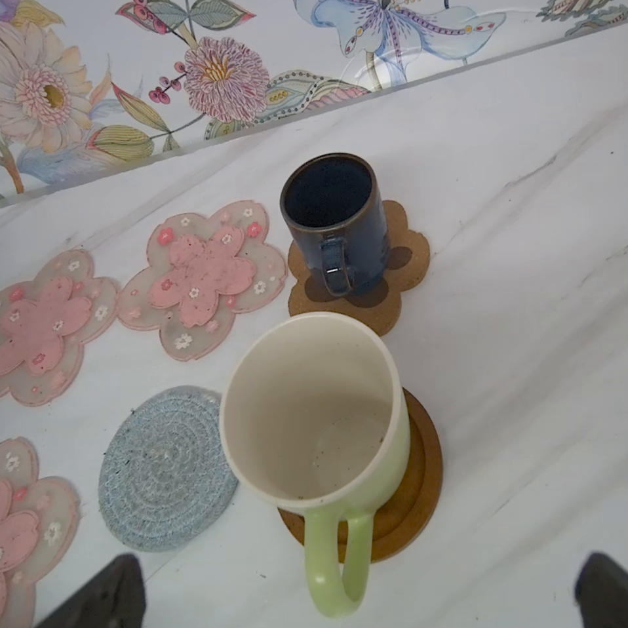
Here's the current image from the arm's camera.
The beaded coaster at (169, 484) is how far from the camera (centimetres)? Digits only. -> 30.2
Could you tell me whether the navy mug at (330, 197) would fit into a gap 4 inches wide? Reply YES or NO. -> YES
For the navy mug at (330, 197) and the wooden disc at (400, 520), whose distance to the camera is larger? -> navy mug
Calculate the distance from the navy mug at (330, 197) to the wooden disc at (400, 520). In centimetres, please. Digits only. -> 20.4
